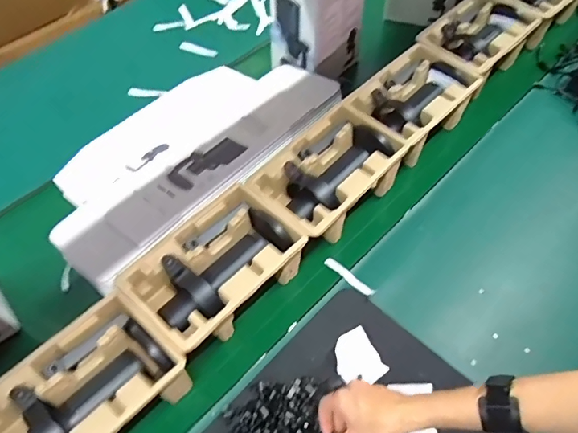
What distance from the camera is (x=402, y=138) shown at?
0.718 meters

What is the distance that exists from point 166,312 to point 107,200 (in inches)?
8.21

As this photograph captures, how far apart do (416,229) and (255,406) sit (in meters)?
0.376

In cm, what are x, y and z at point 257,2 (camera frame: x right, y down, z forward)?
(-7.0, -49.7, 111.1)

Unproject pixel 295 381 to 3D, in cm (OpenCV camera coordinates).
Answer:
(0.9, 22.3, 59.2)

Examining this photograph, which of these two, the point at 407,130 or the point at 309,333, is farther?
the point at 407,130

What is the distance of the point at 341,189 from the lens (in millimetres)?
674

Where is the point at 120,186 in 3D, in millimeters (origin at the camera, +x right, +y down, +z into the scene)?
(-255, -43, 716)

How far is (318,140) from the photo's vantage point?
755 millimetres

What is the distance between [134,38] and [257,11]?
0.927 ft

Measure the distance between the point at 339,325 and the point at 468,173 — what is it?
400 mm

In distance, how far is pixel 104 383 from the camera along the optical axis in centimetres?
56.2

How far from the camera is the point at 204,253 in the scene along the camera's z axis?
63.3 centimetres

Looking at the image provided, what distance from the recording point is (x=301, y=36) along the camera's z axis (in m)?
0.860

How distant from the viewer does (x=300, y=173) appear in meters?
0.708

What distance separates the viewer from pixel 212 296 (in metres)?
0.598

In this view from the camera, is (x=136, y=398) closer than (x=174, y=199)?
Yes

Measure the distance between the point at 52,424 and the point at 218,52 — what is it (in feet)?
2.614

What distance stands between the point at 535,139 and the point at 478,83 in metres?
0.180

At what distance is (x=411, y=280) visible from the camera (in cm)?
67.9

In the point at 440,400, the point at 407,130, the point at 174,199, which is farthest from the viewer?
the point at 407,130

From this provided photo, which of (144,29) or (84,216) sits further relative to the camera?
(144,29)

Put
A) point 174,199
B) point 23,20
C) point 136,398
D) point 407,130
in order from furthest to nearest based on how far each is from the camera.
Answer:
point 23,20
point 407,130
point 174,199
point 136,398
